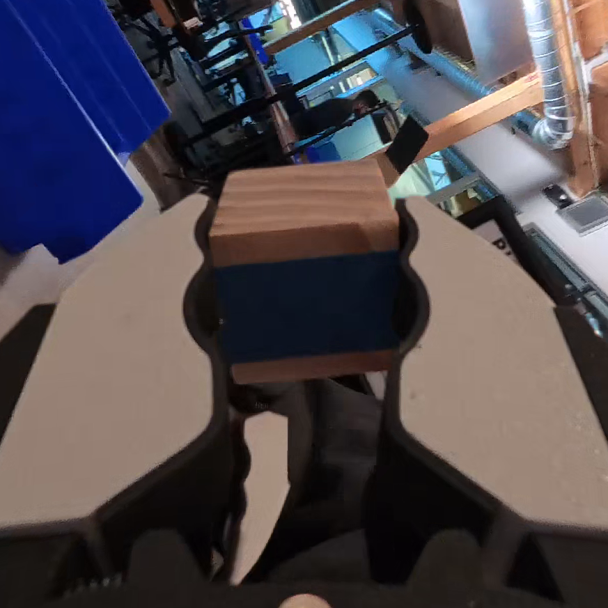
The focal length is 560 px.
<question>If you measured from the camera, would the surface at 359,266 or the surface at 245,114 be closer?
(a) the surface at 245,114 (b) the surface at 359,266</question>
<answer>(b) the surface at 359,266</answer>
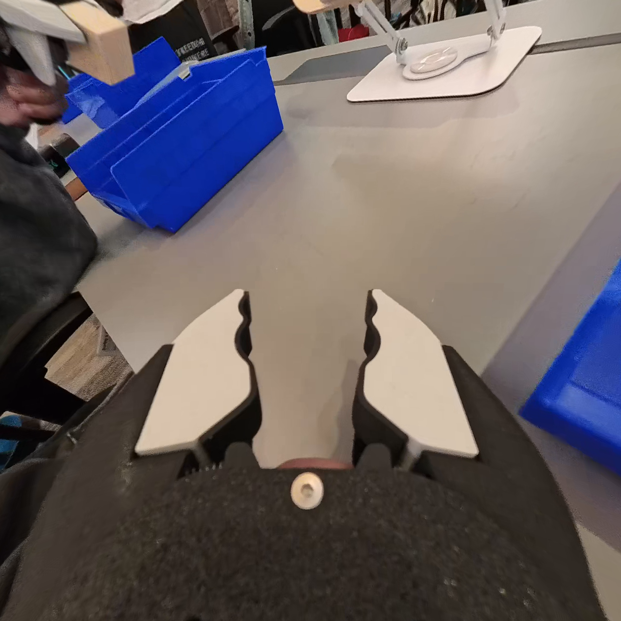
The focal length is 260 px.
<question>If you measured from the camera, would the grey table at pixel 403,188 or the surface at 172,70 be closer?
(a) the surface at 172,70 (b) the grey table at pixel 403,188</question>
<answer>(b) the grey table at pixel 403,188</answer>
